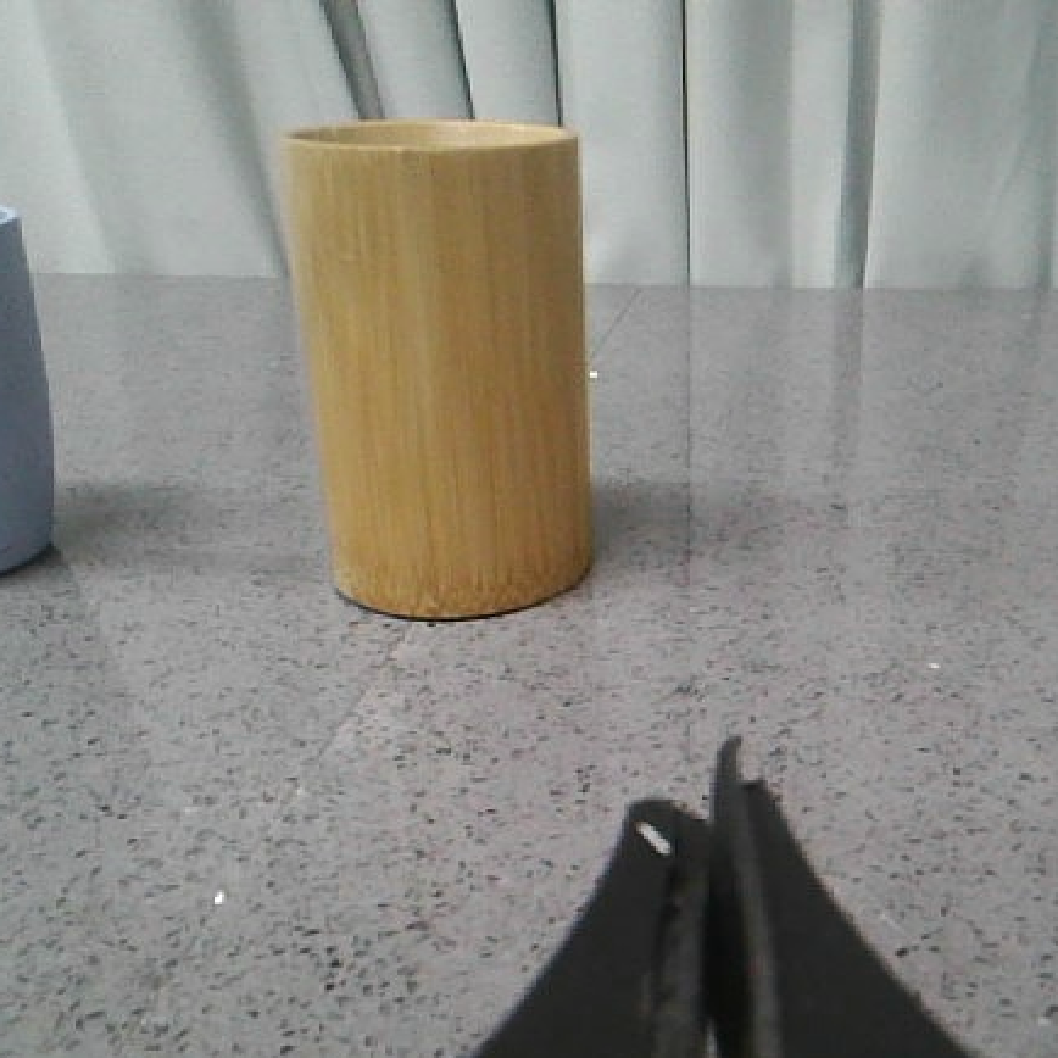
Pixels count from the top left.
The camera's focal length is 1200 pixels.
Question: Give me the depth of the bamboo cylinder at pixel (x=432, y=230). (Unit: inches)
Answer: 11.9 inches.

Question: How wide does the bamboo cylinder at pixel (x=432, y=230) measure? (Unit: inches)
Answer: Around 3.0 inches, I'd say.

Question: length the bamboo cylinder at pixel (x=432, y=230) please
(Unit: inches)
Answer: Around 5.9 inches long.

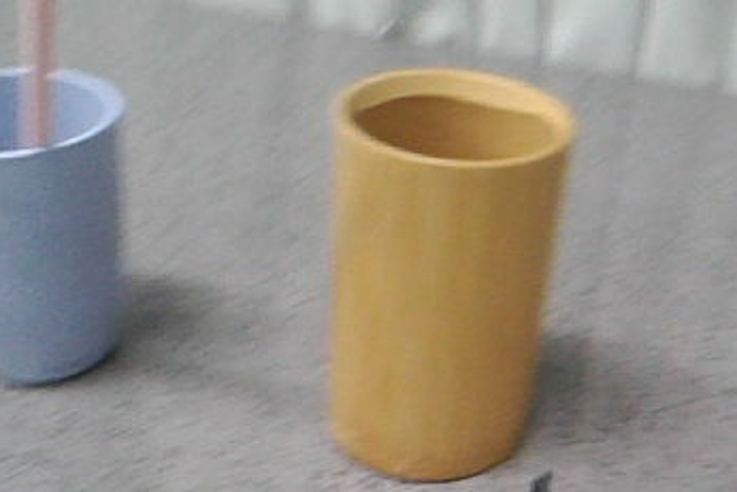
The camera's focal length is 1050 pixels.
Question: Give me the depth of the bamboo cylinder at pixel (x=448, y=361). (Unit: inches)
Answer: 14.2 inches.

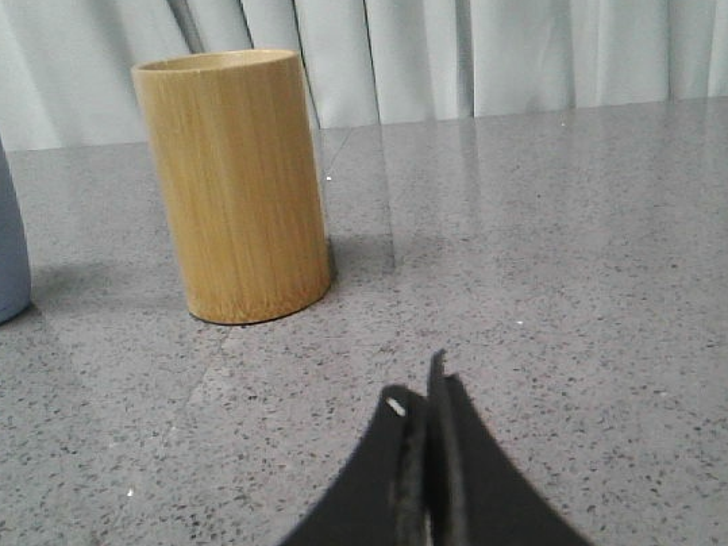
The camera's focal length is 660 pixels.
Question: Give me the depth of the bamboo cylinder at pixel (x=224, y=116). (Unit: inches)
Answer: 12.1 inches.

